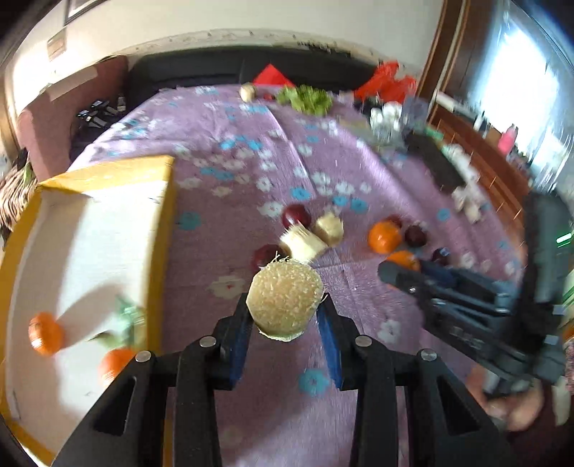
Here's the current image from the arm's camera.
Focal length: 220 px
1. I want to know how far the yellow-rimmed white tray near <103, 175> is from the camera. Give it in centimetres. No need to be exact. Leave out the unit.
19
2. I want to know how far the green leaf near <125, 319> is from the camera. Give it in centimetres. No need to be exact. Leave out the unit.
13
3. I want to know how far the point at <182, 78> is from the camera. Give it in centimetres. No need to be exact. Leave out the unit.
101
